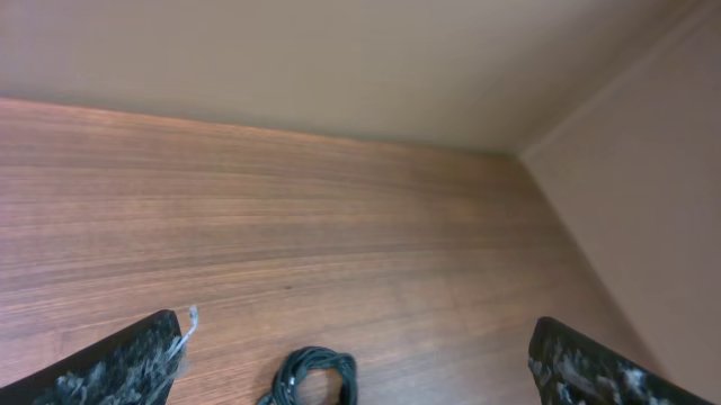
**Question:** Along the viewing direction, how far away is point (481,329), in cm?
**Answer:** ~56.1 cm

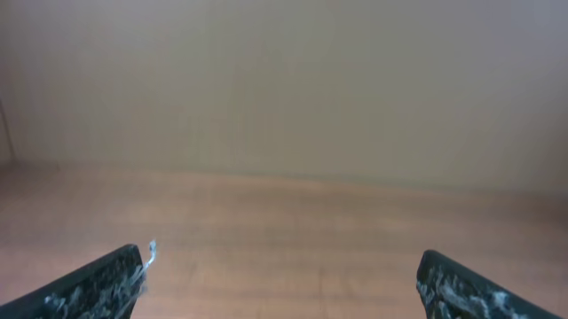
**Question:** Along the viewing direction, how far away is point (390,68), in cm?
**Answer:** ~58.1 cm

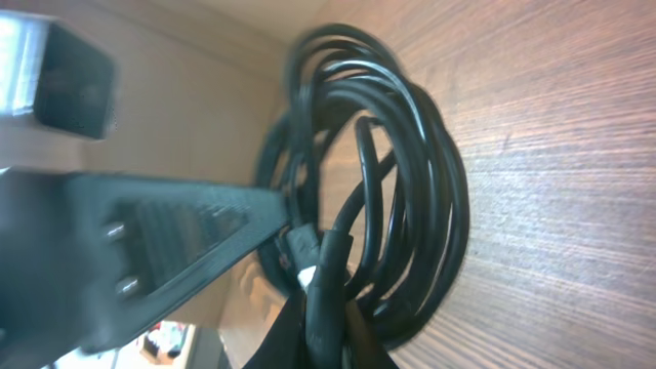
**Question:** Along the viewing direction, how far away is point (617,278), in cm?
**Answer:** ~16.5 cm

